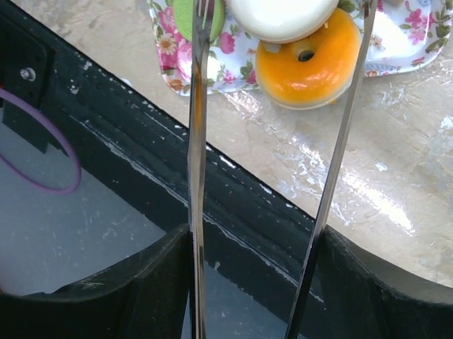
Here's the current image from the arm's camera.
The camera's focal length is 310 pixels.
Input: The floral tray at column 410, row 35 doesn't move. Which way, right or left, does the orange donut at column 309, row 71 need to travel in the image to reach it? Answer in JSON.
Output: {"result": "right"}
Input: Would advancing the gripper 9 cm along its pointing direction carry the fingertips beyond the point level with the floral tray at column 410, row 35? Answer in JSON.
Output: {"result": false}
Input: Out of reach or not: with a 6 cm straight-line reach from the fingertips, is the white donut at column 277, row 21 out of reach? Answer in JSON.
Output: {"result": true}
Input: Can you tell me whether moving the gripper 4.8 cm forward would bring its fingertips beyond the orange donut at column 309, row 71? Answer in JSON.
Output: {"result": false}
